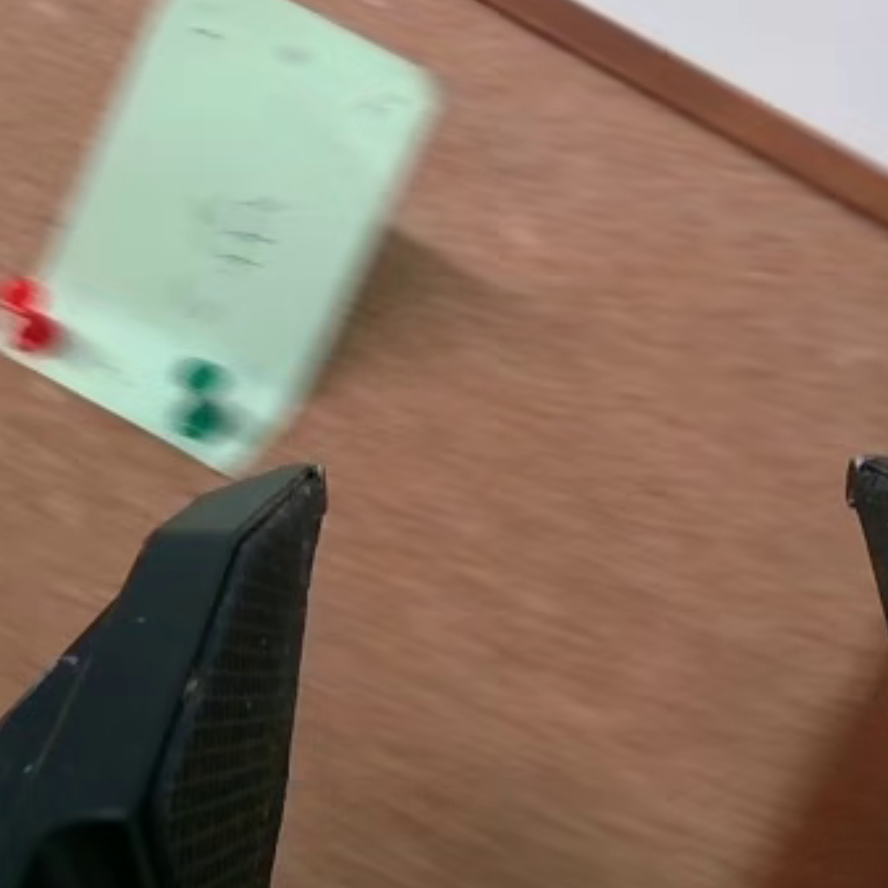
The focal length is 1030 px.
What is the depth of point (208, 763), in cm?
6.7
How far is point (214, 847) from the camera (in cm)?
6.8
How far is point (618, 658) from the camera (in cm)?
15.4
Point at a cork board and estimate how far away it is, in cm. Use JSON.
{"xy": [595, 644], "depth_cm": 15.4}
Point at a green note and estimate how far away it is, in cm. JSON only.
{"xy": [264, 132], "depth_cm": 17.6}
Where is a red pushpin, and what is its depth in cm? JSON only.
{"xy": [22, 303], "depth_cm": 17.6}
